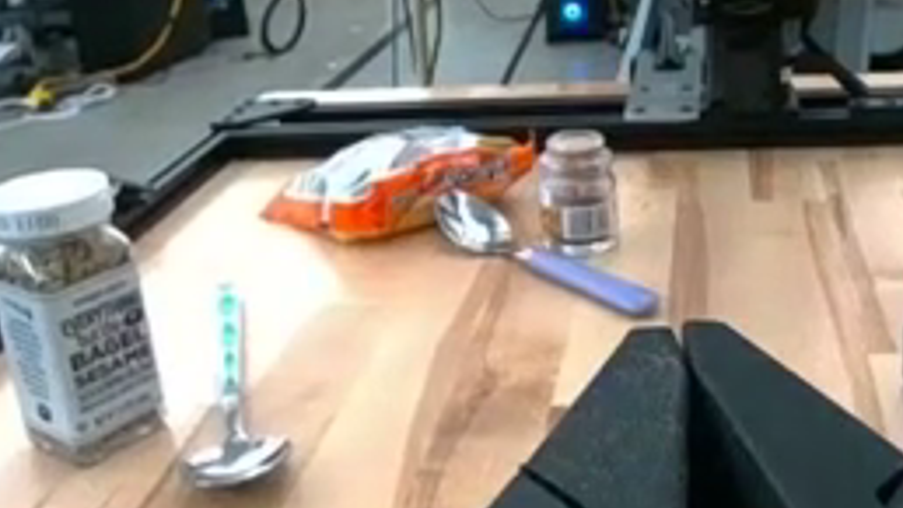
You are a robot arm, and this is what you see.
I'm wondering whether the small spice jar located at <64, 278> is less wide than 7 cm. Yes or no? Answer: Yes
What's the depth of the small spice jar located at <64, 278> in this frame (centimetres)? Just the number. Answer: 42.7
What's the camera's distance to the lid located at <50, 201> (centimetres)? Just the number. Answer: 42.2
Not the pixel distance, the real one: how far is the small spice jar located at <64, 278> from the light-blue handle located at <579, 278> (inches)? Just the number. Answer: 9.5
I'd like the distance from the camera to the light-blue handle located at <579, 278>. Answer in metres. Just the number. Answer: 0.566
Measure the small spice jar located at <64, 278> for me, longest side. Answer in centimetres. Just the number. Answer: 11.5
